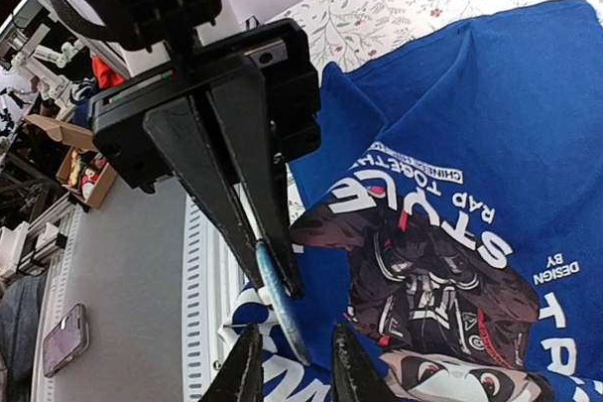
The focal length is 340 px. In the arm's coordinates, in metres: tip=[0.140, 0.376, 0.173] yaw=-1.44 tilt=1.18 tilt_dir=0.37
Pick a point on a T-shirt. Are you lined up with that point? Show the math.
T-shirt: at (451, 173)
Spot straight below the gripper: (296, 335)
Gap right in the image ≈ 0.061 m
Gap up in the image ≈ 0.135 m
Image right, in the arm's axes = (cos(yaw), sin(yaw)) = (cos(-1.44), sin(-1.44)) = (0.130, -0.991)
Image up, in the arm's axes = (-sin(yaw), cos(yaw)) = (0.991, 0.130)
Move = gap right × image right + gap up × image up = 0.061 × (0.130, -0.991) + 0.135 × (0.991, 0.130) = (0.142, -0.043) m
New position = tip + move = (0.140, 0.376) + (0.142, -0.043) = (0.282, 0.333) m
Distance to move = √(0.142² + (-0.043)²) = 0.148 m
Lined up (within 0.02 m)? 0.148 ≥ 0.02, so no
